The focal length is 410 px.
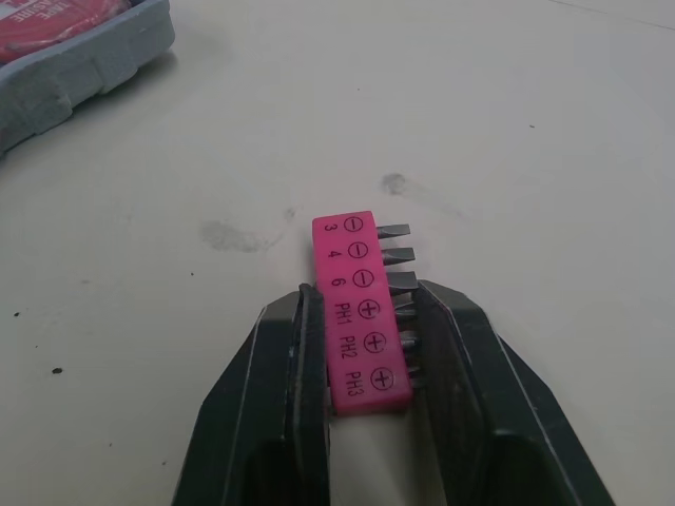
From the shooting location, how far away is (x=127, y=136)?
0.139 meters

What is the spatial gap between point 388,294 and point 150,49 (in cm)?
12.5

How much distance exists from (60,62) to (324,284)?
0.360 ft

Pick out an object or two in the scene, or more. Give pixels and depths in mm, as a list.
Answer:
- pink bit holder [357, 254]: 98 mm

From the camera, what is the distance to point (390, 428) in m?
0.086

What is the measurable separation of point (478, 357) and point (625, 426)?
4.4 centimetres

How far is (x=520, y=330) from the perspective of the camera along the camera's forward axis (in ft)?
0.315

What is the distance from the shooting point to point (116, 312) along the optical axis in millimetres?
100

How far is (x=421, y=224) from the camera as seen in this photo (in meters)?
0.116

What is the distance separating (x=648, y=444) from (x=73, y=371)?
0.121 metres

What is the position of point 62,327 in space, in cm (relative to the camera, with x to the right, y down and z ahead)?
(-6.6, 1.6, 9.8)

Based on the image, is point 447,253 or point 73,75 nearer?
point 447,253

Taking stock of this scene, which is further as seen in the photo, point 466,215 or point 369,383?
point 466,215

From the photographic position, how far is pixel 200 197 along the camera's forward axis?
12.2 cm

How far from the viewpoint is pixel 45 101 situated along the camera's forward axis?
12.8 cm

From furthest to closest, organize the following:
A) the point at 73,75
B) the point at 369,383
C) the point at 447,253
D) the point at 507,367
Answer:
the point at 73,75 > the point at 447,253 > the point at 369,383 > the point at 507,367

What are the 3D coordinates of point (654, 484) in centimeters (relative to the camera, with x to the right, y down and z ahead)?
(5.9, 4.2, 7.7)

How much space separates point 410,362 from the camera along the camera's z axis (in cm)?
9.2
